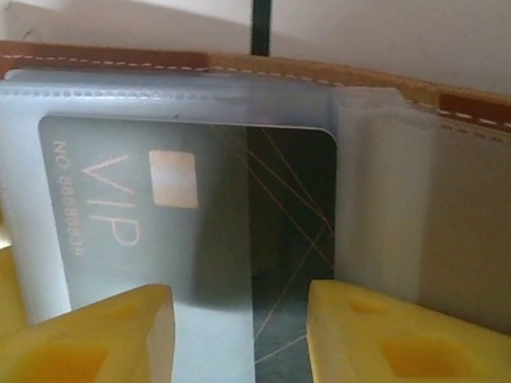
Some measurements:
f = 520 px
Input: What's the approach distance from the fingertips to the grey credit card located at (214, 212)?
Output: ~0.2 inches.
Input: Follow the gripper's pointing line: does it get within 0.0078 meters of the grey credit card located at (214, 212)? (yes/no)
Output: No.
